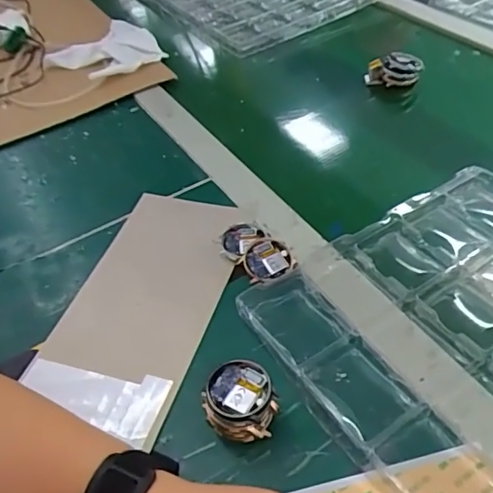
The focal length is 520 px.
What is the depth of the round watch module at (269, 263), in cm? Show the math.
Endpoints: (245, 270), (289, 249)
Physical span ≈ 4.3 cm
Span in pixels = √((289 - 245)² + (270 - 249)²) = 49 px
Distance = focal length · physical span / span in pixels = 520 · 4.3 / 49 = 45.6 cm
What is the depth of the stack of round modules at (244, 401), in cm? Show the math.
Endpoints: (240, 359), (240, 442)
Physical span ≈ 5.8 cm
Span in pixels = 442 - 359 = 83 px
Distance = focal length · physical span / span in pixels = 520 · 5.8 / 83 = 36.3 cm
